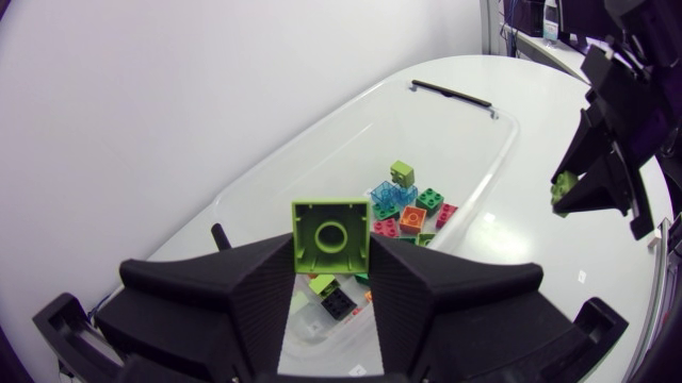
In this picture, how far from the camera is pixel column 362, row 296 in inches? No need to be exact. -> 11
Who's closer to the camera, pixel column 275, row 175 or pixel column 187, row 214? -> pixel column 275, row 175
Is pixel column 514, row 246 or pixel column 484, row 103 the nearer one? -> pixel column 484, row 103
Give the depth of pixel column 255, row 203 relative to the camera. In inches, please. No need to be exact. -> 10
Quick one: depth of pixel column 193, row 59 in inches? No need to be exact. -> 15
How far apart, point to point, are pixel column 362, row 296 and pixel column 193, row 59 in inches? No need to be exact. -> 19
